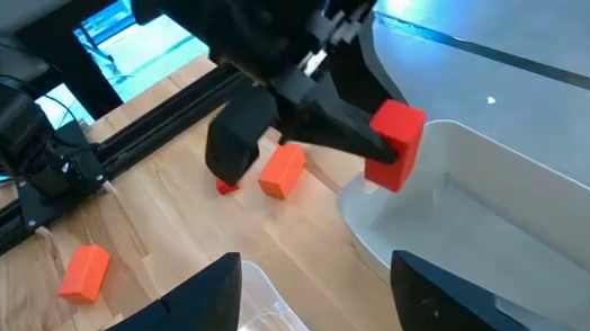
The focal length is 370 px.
**Suppose we store range-from-camera for the orange block at (80, 287) and the orange-red block at (398, 119). Which gets the maximum of the two ranges, the orange block at (80, 287) or the orange-red block at (398, 119)?**
The orange block.

**After img = np.flipud(img), which side of the orange block at (80, 287) is the orange-red block at (398, 119) on, left or right?**
Right.

**In the OpenGL convention, where the camera looks down the negative z axis, which object has a z value nearer to zero, the orange-red block at (398, 119) or the orange block at (80, 287)?**
The orange-red block.

**If the image were displayed upside down on a monitor, which of the orange block at (80, 287) or the orange-red block at (398, 119) would a viewer see further down the screen?**
The orange-red block.

**If the photo were read like a map with north at the top, which of the orange-red block at (398, 119) or the orange block at (80, 287) would be further north?**
The orange-red block.

**Would the orange-red block at (398, 119) get closer to the centre if the camera's view shifted left?**
No.

